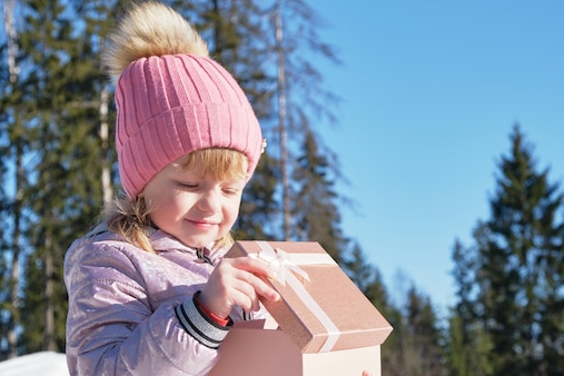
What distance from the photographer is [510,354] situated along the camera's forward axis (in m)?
28.4

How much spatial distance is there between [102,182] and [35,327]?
483 cm

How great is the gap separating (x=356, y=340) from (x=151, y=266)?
1.90 ft

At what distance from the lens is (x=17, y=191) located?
19.0 meters

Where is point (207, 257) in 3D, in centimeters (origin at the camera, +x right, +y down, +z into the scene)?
(-22, 20, 203)

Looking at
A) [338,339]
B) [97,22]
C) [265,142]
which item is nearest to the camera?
[338,339]

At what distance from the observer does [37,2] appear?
18271 millimetres

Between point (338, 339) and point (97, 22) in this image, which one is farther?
point (97, 22)

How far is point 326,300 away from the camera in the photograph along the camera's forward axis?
63.9 inches

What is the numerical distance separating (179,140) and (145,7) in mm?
722

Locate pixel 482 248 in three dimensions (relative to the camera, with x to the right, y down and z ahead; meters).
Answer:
(9.62, 2.91, 33.55)

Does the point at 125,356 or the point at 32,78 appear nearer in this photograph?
the point at 125,356

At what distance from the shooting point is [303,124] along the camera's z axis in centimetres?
1574

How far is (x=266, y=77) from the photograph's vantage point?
1580 centimetres

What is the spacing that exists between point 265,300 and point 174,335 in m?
0.21

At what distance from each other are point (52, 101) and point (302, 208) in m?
7.33

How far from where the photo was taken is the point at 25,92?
62.0 feet

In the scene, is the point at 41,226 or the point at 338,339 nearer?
the point at 338,339

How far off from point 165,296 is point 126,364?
0.30 m

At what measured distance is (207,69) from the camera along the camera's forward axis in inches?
82.5

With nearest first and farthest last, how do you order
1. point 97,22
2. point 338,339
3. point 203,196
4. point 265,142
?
point 338,339
point 203,196
point 265,142
point 97,22

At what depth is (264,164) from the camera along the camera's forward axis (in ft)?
52.3

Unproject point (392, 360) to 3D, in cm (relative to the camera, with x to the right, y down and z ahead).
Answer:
(486, 764, 3074)
